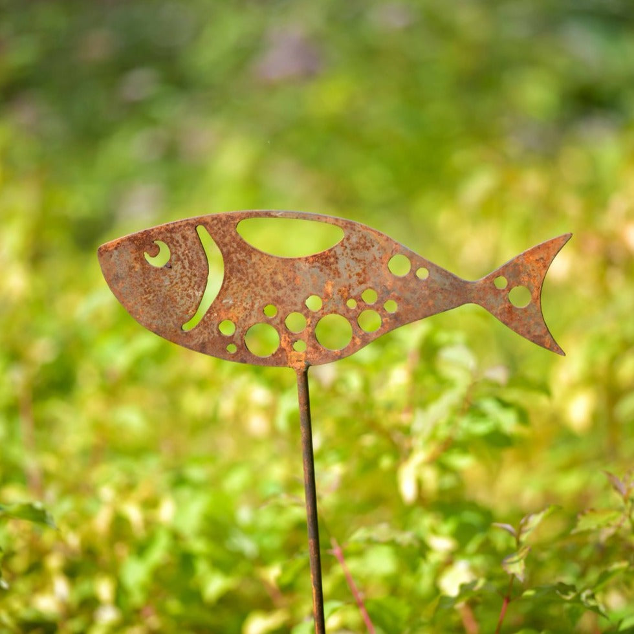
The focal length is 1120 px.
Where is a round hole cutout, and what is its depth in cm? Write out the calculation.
Pixel: (334, 332)
Endpoints: (317, 321), (349, 341)
Size in pixels = sqrt((349 - 317)^2 + (341 - 321)^2) = 38 px
True size ≈ 2.0 cm
Depth = focal length * true size / size in pixels = 1120 * 2.0 / 38 = 58.9 cm
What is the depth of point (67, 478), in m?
0.56
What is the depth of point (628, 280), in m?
0.66
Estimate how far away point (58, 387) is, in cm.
60.4
